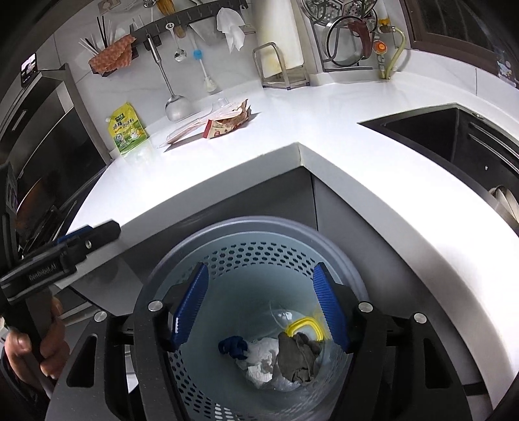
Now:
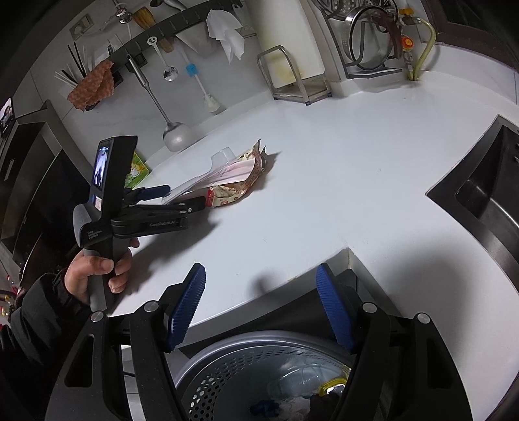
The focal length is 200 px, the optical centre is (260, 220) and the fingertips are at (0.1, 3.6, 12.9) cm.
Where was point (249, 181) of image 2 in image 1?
[237, 120]
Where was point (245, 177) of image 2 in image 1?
[234, 116]
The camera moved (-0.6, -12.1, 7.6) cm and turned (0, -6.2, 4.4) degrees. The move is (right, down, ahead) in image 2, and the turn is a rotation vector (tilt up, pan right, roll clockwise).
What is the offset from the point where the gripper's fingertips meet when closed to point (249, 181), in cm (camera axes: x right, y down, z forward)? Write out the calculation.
In image 1: (237, 120)
Lens distortion: too large to triangulate
Depth: about 24.0 cm
Right of the camera = (x - centre x) * depth / focal length = (249 - 260) * 24.0 / 200 = -1.3 cm
Down from the camera = (y - centre y) * depth / focal length = (181 - 220) * 24.0 / 200 = -4.7 cm
From the fingertips = (right, down, depth) - fingertips = (-1.3, -4.7, 24.0) - (0.1, 3.6, 12.9) = (-1.4, -8.3, 11.1) cm
Would closing now pinch that exact spot? no
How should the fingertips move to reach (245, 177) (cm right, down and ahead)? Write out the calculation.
In image 1: (234, 116)
Lens distortion: too large to triangulate
Depth: about 22.2 cm
Right of the camera = (x - centre x) * depth / focal length = (245 - 260) * 22.2 / 200 = -1.7 cm
Down from the camera = (y - centre y) * depth / focal length = (177 - 220) * 22.2 / 200 = -4.8 cm
From the fingertips = (right, down, depth) - fingertips = (-1.7, -4.8, 22.2) - (0.1, 3.6, 12.9) = (-1.8, -8.4, 9.3) cm
Would closing now pinch that exact spot? no
